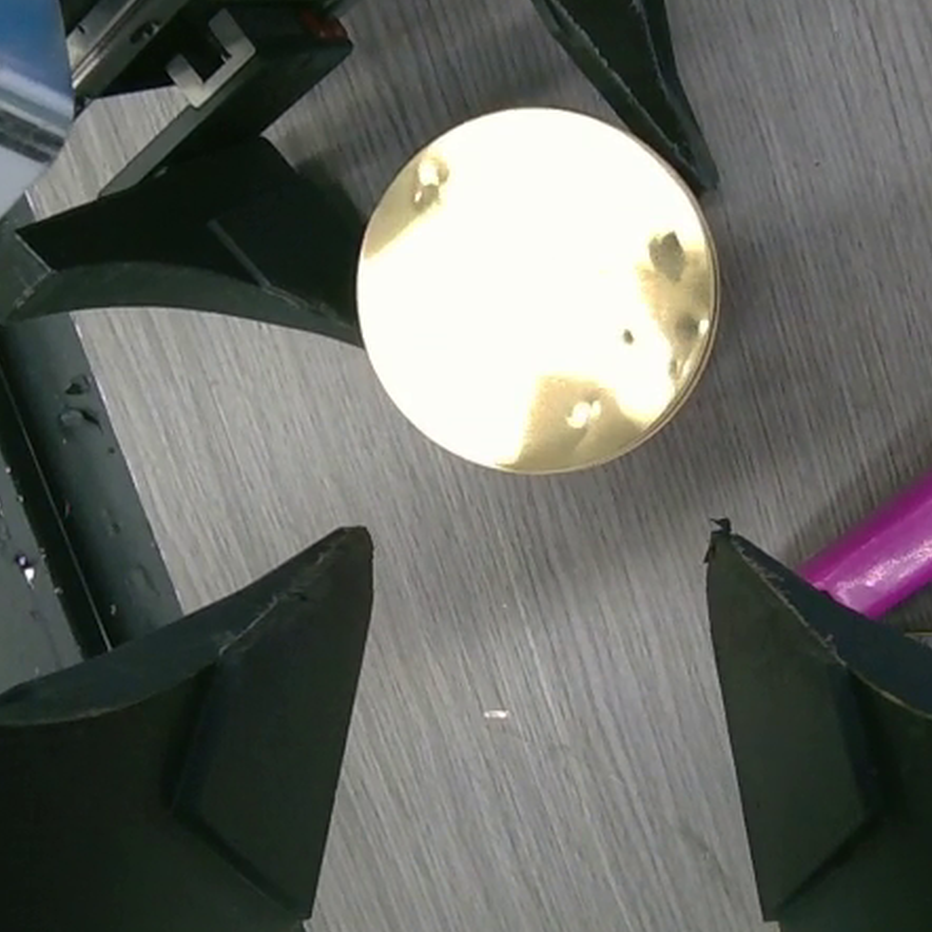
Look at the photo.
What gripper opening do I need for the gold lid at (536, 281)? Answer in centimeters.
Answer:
8.1 centimeters.
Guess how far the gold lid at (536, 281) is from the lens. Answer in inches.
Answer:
7.2 inches.
